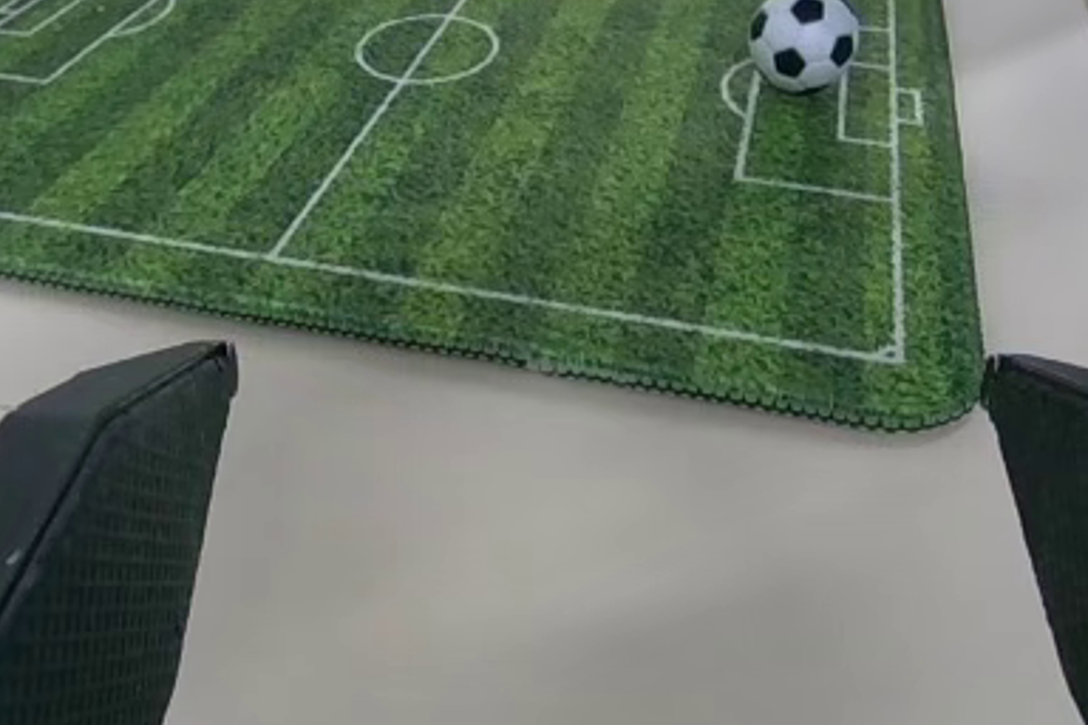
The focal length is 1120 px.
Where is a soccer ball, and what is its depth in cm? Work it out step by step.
Pixel: (806, 35)
Edge pixels: (749, 38), (859, 38)
Span in pixels = 859 - 749 = 110 px
Actual span ≈ 2.4 cm
Depth = focal length * actual span / span in pixels = 1120 * 2.4 / 110 = 24.4 cm
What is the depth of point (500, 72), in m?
0.254
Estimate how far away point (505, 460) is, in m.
0.161
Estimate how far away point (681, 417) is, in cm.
16.8
